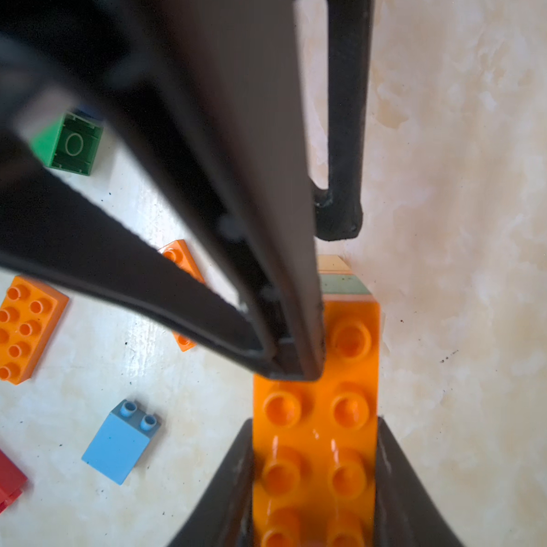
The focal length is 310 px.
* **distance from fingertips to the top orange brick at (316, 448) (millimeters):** 24
